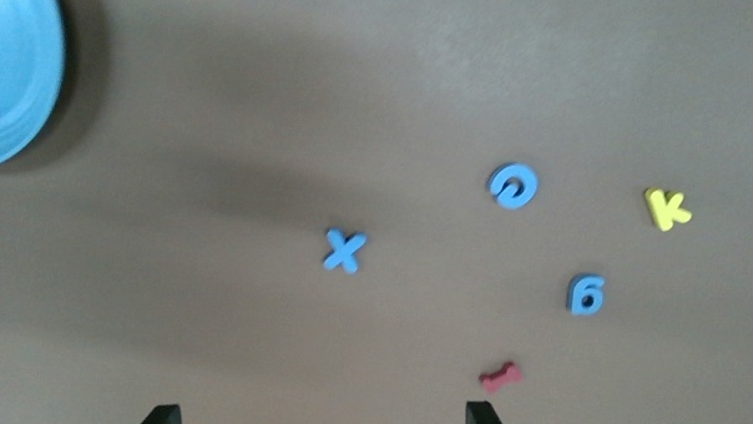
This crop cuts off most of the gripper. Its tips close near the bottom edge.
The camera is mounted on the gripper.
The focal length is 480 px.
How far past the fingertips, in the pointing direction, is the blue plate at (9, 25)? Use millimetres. Roughly 175 millimetres ahead of the tips.
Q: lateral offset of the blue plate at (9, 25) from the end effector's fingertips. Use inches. My estimate is 8.5 inches left.
